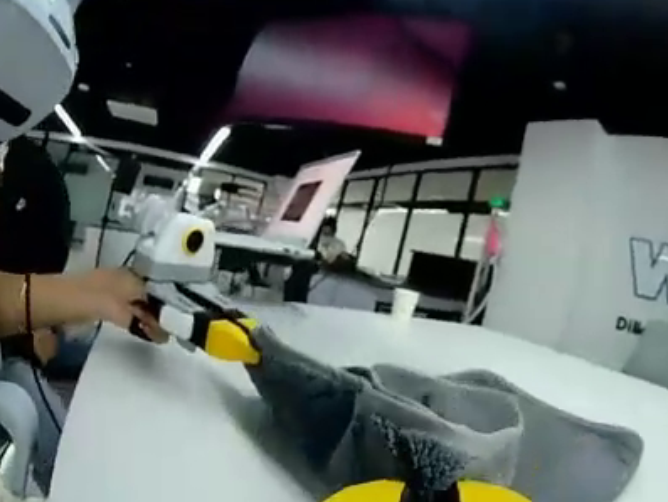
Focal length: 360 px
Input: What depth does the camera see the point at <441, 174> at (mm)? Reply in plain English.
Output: Depth: 5030 millimeters.
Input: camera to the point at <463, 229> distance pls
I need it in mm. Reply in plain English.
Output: Around 4522 millimeters.
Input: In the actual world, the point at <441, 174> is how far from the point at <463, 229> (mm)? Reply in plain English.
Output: 1010 millimeters or so.
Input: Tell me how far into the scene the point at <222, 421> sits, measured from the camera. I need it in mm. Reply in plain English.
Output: It's about 236 millimeters away.
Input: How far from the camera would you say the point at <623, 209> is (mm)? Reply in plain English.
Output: 2399 millimeters from the camera.
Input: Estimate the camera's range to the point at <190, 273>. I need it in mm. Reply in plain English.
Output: I'd say 356 millimeters.
